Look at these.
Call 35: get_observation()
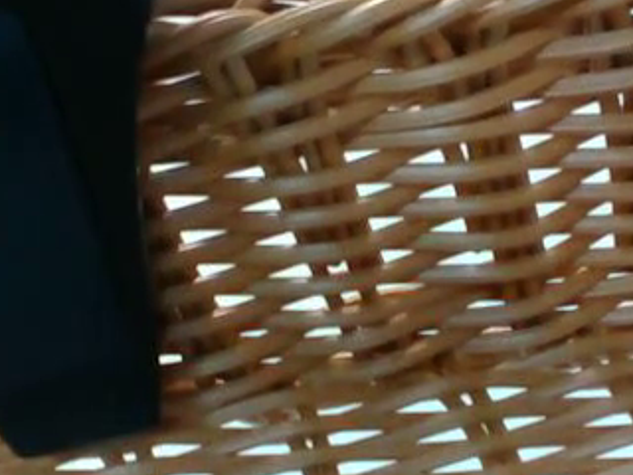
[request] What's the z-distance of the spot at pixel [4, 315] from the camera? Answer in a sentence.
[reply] The camera is separated from the spot at pixel [4, 315] by 15.1 cm.
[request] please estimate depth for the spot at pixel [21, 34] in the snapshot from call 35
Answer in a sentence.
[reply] The distance from the camera to the spot at pixel [21, 34] in the snapshot from call 35 is 12.8 cm.
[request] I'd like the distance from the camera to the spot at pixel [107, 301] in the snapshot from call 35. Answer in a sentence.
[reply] The spot at pixel [107, 301] in the snapshot from call 35 is at a depth of 15.4 cm.
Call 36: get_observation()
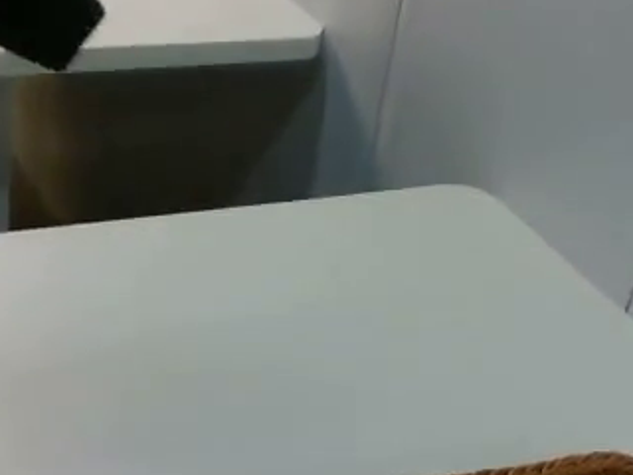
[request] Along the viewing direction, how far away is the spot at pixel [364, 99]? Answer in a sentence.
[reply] Measured from the camera, the spot at pixel [364, 99] is 124.4 cm away.
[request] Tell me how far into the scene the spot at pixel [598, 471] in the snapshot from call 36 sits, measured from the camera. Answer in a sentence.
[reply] The range from the camera to the spot at pixel [598, 471] in the snapshot from call 36 is 67.5 cm.
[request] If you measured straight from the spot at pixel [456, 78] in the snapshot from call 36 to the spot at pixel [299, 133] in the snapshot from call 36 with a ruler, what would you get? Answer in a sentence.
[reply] distance from the spot at pixel [456, 78] in the snapshot from call 36 to the spot at pixel [299, 133] in the snapshot from call 36 is roughly 30.2 cm
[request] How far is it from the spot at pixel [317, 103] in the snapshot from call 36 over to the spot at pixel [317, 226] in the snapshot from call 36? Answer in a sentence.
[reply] From the spot at pixel [317, 103] in the snapshot from call 36 to the spot at pixel [317, 226] in the snapshot from call 36 it is 37.3 cm.
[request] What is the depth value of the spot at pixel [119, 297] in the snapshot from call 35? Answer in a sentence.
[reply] The photo places the spot at pixel [119, 297] in the snapshot from call 35 at a depth of 15.4 cm.
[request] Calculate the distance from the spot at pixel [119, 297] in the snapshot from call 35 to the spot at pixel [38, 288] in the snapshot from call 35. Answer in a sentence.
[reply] The straight-line distance between the spot at pixel [119, 297] in the snapshot from call 35 and the spot at pixel [38, 288] in the snapshot from call 35 is 1.0 cm.
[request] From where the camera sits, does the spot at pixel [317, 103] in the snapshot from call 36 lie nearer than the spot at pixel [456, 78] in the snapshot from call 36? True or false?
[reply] false
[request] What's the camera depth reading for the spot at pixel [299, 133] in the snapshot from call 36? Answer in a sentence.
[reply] The camera is separated from the spot at pixel [299, 133] in the snapshot from call 36 by 137.2 cm.
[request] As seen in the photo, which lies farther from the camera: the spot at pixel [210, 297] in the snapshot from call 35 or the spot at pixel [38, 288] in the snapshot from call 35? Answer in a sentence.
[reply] Of the spot at pixel [210, 297] in the snapshot from call 35 and the spot at pixel [38, 288] in the snapshot from call 35, the one sitting further away is the spot at pixel [210, 297] in the snapshot from call 35.
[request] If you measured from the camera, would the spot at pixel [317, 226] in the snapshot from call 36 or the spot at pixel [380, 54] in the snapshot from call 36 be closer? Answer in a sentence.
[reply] For the spot at pixel [317, 226] in the snapshot from call 36 versus the spot at pixel [380, 54] in the snapshot from call 36, closer to the camera is the spot at pixel [317, 226] in the snapshot from call 36.
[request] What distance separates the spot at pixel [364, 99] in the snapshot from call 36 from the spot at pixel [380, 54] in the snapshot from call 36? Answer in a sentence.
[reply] distance from the spot at pixel [364, 99] in the snapshot from call 36 to the spot at pixel [380, 54] in the snapshot from call 36 is roughly 5.5 cm
